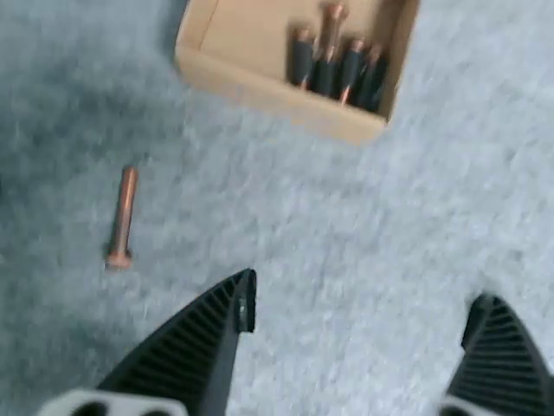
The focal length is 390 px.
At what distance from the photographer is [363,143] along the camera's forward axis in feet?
1.025

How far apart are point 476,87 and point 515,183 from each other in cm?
9.2

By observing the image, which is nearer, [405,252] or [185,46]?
[185,46]

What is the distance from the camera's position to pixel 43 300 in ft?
0.882

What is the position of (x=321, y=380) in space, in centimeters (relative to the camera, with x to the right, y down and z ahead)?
(2.6, 12.9, 29.2)

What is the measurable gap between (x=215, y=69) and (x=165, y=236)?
12.3 cm

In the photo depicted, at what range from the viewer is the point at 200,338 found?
0.096 meters

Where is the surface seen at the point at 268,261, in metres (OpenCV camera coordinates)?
(-0.014, 0.041, 0.298)

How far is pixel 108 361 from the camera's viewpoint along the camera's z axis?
27.0cm

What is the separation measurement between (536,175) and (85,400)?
383 millimetres

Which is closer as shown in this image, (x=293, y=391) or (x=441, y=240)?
(x=293, y=391)

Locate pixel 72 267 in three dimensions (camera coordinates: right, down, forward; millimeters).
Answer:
(-151, 41, 275)

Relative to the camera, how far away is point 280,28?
1.074 feet

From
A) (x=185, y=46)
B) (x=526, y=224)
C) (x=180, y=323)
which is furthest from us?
(x=526, y=224)

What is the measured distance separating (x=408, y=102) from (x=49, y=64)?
0.286 m

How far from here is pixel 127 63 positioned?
0.991 feet

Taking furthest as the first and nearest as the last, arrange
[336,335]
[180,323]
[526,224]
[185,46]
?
[526,224] > [336,335] > [185,46] > [180,323]

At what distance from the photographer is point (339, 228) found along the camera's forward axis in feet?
1.018

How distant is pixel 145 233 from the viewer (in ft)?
0.936

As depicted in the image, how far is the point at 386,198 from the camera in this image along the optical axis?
0.320 meters

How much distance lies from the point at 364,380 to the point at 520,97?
0.284 meters

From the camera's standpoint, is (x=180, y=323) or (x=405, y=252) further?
(x=405, y=252)

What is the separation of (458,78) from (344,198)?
15.6 cm
